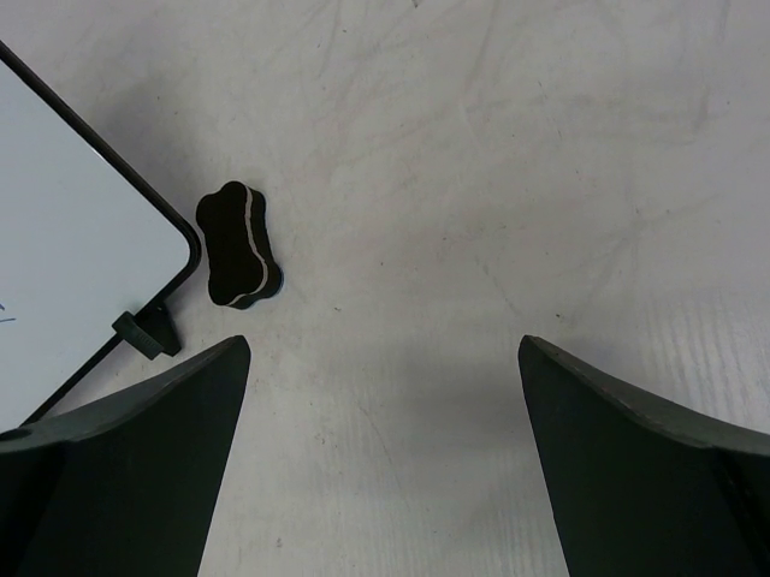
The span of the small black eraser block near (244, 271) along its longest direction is 72 mm.
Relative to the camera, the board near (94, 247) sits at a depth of 266 mm.
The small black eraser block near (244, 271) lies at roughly 262 mm from the camera.
